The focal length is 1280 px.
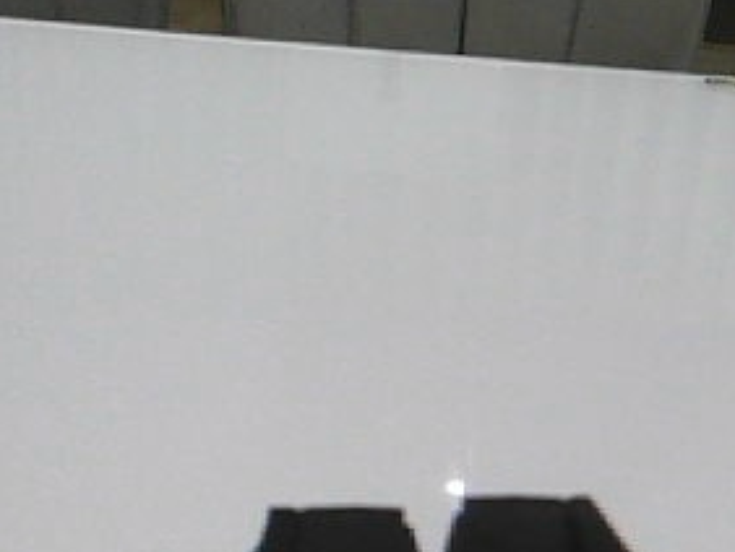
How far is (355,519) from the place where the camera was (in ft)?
0.38

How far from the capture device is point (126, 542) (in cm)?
40.8

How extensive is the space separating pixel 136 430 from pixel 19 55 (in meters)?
0.46

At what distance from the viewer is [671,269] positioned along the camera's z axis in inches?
24.20

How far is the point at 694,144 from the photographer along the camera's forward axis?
77.6 centimetres

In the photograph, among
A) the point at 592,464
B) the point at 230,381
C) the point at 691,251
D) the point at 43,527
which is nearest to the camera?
the point at 43,527

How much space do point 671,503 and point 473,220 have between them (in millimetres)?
241

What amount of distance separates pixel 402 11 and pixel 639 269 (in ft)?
2.54

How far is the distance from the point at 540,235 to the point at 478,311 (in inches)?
3.74

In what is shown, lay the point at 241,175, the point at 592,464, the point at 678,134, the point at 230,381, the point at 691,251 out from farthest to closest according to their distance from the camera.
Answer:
the point at 678,134
the point at 241,175
the point at 691,251
the point at 230,381
the point at 592,464

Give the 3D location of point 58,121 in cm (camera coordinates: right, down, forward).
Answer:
(-17.8, -9.0, 74.5)

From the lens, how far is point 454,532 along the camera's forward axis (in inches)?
4.53

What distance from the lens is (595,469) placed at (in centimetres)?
46.1

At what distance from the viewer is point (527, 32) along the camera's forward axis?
1317mm

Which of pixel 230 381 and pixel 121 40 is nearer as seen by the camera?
pixel 230 381

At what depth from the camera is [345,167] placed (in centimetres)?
71.1

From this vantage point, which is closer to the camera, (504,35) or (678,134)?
(678,134)

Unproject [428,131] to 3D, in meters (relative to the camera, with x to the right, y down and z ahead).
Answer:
(0.037, -0.087, 0.771)

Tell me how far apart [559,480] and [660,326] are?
13.4 cm

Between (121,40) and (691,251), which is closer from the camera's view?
(691,251)

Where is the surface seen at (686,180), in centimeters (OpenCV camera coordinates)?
(18.1, -5.4, 72.2)

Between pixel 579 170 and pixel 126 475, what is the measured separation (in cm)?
37.6

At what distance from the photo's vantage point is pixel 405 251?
61.8cm
